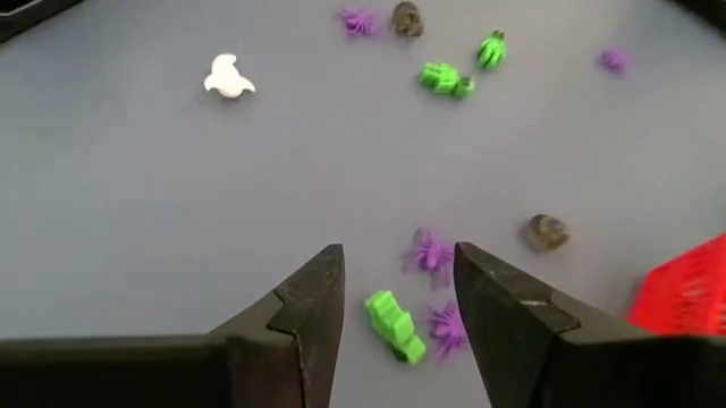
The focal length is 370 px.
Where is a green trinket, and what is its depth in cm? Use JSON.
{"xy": [395, 323], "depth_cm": 15.8}
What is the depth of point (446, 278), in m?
0.191
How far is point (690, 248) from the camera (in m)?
0.248
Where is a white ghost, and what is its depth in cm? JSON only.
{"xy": [228, 77], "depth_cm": 19.2}
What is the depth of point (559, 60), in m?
0.291
